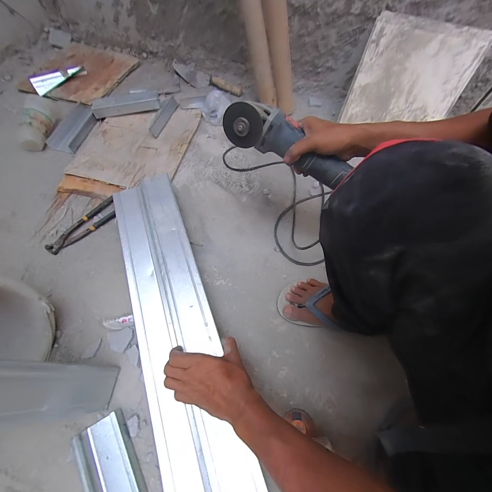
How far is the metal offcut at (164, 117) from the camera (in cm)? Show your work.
Opposite edges: (174, 97), (150, 133)
Real span ~ 14.9 cm
Span in pixels = sqrt((174 - 150)**2 + (133 - 97)**2) = 43 px
Focal length ~ 230 px
Depth = focal length * real span / span in pixels = 230 * 14.9 / 43 = 79.7 cm
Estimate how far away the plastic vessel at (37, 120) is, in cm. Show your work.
Opposite edges: (42, 98), (32, 151)
Real span ~ 17.3 cm
Span in pixels = sqrt((42 - 32)**2 + (151 - 98)**2) = 54 px
Depth = focal length * real span / span in pixels = 230 * 17.3 / 54 = 73.7 cm
